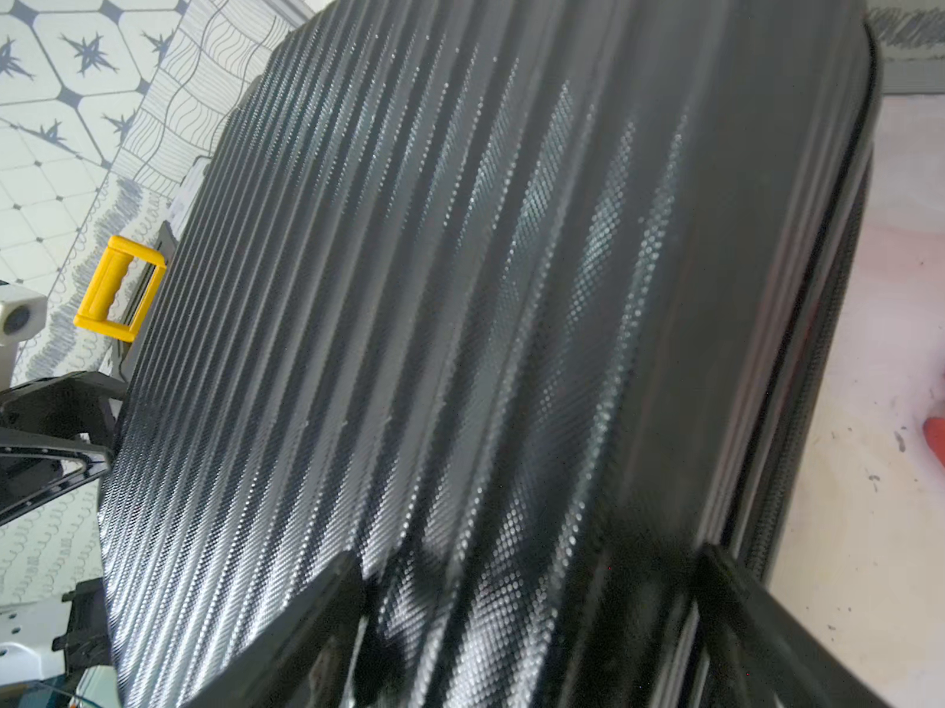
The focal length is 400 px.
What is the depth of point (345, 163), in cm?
16.7
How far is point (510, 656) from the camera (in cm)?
7.2
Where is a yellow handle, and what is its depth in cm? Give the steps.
Position in the image: (121, 252)
Edge pixels: (102, 334), (142, 244)
Apparent size = √((142 − 102)² + (334 − 244)²) = 98 px
Actual size ≈ 12.5 cm
Depth = focal length × actual size ÷ apparent size = 400 × 12.5 ÷ 98 = 51.0 cm
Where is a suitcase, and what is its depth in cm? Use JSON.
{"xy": [491, 323], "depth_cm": 9.4}
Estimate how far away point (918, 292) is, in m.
0.216
